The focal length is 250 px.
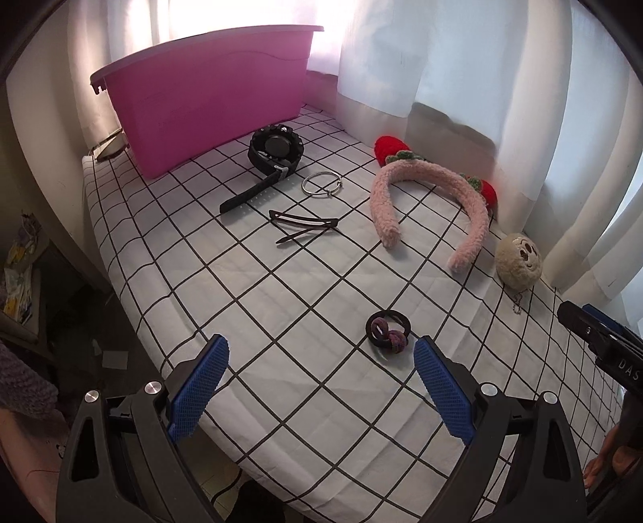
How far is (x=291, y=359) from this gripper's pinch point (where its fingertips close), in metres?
0.051

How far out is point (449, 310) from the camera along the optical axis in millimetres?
198

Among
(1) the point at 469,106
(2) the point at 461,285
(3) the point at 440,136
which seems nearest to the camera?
(2) the point at 461,285

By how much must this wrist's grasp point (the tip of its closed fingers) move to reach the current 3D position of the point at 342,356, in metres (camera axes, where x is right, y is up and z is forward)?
(0.017, -0.029, 0.042)

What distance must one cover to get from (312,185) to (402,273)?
147mm

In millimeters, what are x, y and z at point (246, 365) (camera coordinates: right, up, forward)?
(-52, -69, 162)

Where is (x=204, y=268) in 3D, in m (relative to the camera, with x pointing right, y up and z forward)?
(-0.103, 0.001, 0.204)

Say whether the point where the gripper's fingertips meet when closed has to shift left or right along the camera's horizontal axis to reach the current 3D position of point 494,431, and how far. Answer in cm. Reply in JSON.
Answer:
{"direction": "right", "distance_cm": 5.0}

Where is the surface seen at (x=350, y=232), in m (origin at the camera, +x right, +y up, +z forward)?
(0.031, 0.037, 0.240)

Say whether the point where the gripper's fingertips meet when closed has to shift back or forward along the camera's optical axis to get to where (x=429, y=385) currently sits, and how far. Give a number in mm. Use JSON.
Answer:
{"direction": "back", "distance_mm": 41}

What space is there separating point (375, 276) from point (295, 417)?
0.135 metres

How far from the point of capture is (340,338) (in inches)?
7.09

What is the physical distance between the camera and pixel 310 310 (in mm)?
192

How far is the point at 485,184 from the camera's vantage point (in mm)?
274

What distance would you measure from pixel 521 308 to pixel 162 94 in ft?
1.586

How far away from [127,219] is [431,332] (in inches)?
13.81

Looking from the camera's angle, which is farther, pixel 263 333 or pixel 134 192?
pixel 134 192

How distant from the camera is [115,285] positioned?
18.6cm

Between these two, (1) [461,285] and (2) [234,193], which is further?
(2) [234,193]

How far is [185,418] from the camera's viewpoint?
6.2cm

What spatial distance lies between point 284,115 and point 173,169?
0.698 ft

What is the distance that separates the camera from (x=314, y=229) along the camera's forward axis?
0.234 meters

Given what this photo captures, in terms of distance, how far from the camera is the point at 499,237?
10.19 inches

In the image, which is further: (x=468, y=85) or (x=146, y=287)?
(x=468, y=85)

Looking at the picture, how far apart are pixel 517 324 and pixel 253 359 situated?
0.857ft

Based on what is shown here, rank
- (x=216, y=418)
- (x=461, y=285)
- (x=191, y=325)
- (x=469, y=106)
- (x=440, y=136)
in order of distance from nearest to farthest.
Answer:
(x=216, y=418)
(x=191, y=325)
(x=461, y=285)
(x=469, y=106)
(x=440, y=136)

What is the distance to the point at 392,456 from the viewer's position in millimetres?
130
